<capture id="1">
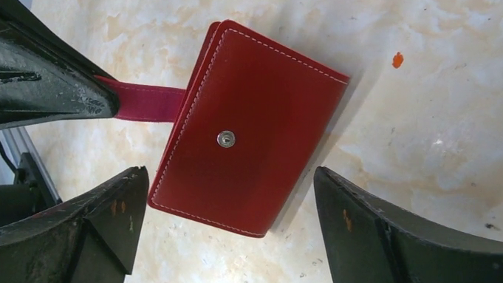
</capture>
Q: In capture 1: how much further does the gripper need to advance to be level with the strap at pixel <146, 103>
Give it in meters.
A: 0.038 meters
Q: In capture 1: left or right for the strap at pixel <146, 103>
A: Left
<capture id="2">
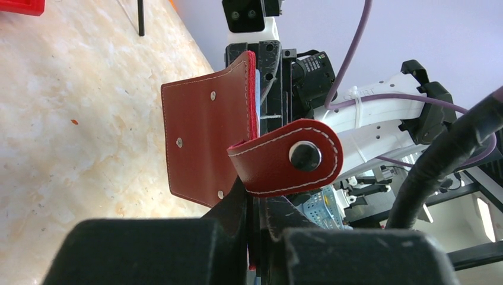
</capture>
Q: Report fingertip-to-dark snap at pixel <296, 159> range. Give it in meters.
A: 0.065 meters
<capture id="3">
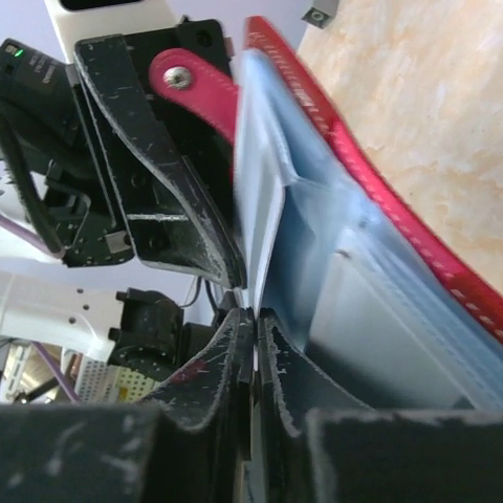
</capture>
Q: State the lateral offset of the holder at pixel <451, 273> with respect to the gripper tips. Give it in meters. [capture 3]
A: 0.041 meters to the right
